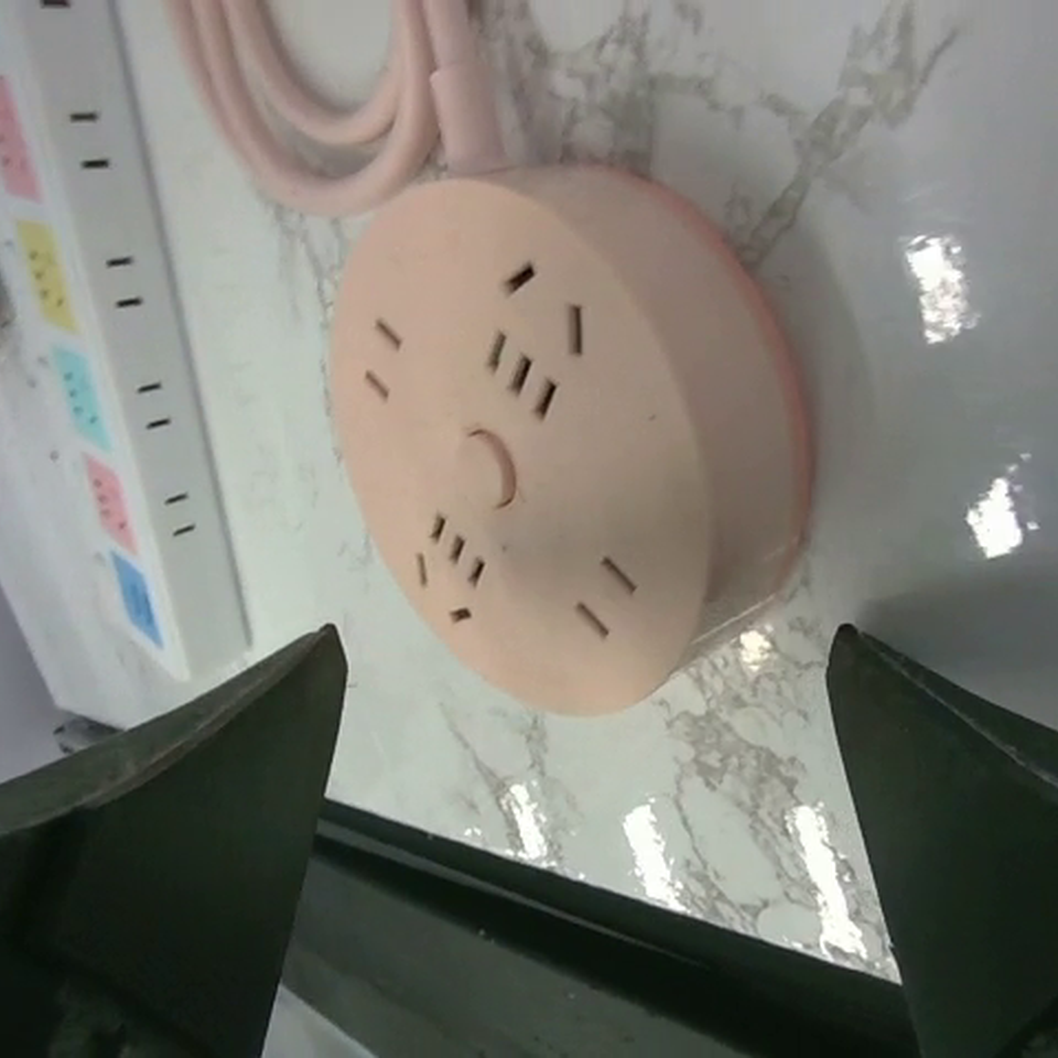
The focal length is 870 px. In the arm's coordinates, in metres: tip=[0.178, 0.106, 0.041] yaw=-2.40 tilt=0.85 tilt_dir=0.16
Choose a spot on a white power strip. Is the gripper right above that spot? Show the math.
White power strip: pixel (38, 87)
Going straight down, the gripper lands at: (602, 640)
Error right in the image ≈ -0.214 m
Error up in the image ≈ 0.094 m
Image right, in the arm's axes = (cos(yaw), sin(yaw)) = (cos(-2.40), sin(-2.40)) = (-0.737, -0.675)
Image up, in the arm's axes = (-sin(yaw), cos(yaw)) = (0.675, -0.737)
Move = error right · image right + error up · image up = -0.214 · (-0.737, -0.675) + 0.094 · (0.675, -0.737) = (0.221, 0.075) m
New position = tip + move = (0.178, 0.106) + (0.221, 0.075) = (0.399, 0.181) m
Distance to move = √(0.221² + 0.075²) = 0.233 m
Lined up (within 0.02 m)? 0.233 ≥ 0.02, so no
